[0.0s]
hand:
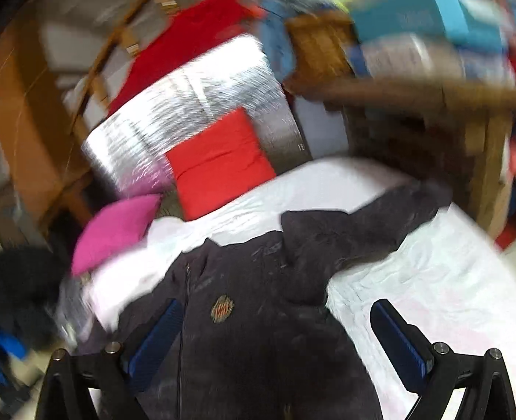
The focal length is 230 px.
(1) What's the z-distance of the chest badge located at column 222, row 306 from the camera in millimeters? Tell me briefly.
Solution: Roughly 372 mm from the viewpoint.
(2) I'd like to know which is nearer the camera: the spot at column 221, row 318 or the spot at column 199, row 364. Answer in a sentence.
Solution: It looks like the spot at column 199, row 364 is nearer.
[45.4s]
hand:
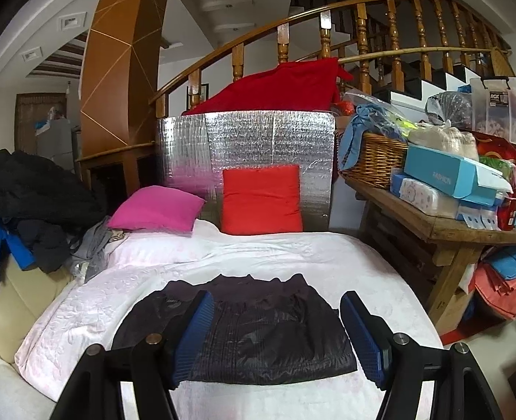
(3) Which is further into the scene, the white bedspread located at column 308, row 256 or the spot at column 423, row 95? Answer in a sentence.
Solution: The spot at column 423, row 95 is further.
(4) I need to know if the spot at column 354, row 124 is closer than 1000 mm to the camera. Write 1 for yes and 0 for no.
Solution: 1
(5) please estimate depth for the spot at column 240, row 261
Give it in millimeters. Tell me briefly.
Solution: Roughly 788 mm.
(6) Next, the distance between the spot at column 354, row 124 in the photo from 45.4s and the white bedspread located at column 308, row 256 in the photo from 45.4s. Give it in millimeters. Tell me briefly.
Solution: approx 545 mm
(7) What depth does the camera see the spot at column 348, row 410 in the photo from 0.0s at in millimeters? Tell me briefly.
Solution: Close to 149 mm.
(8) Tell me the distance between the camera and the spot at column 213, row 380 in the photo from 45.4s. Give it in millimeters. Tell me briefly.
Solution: Estimated at 335 mm.
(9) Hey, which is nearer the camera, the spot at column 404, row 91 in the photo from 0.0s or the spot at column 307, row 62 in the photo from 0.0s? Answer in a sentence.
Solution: The spot at column 404, row 91 in the photo from 0.0s is closer to the camera.
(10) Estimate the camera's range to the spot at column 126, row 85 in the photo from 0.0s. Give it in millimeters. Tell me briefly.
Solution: Maybe 805 mm.
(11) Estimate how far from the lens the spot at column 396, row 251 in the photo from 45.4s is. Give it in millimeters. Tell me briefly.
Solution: 941 mm.
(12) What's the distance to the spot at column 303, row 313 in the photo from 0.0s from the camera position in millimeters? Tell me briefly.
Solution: Somewhere near 279 mm.
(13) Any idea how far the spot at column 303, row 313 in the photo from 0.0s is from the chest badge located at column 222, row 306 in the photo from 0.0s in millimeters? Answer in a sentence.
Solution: It's about 160 mm.
